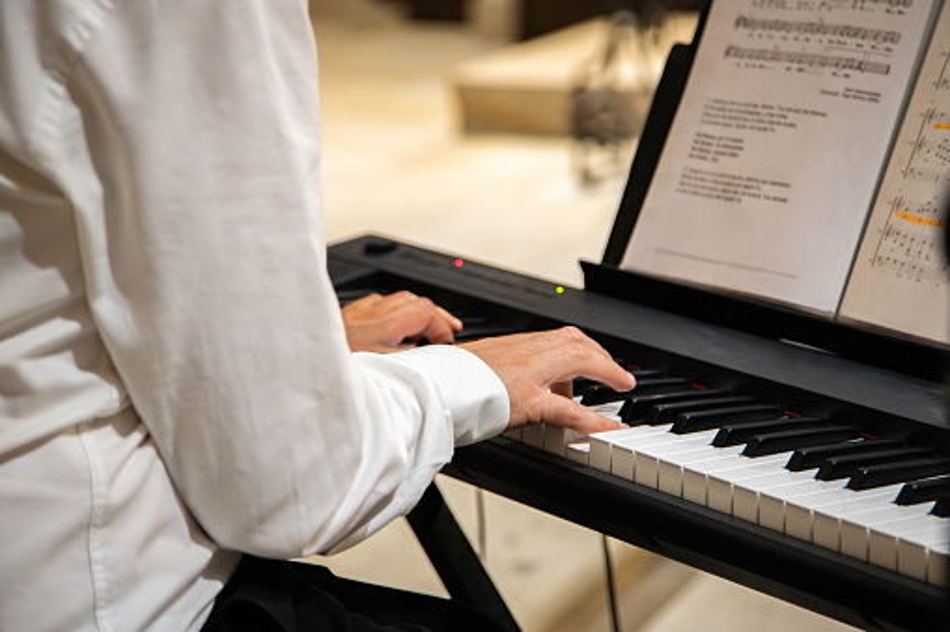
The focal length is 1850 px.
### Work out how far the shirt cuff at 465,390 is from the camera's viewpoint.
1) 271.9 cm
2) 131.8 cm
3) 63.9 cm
2

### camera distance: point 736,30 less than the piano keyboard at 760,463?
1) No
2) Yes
1

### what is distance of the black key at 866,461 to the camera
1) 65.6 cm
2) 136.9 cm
2

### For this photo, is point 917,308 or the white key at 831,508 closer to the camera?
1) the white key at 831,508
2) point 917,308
1

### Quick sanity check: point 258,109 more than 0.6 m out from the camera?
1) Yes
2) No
1

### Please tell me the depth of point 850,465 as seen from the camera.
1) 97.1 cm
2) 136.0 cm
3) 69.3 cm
2

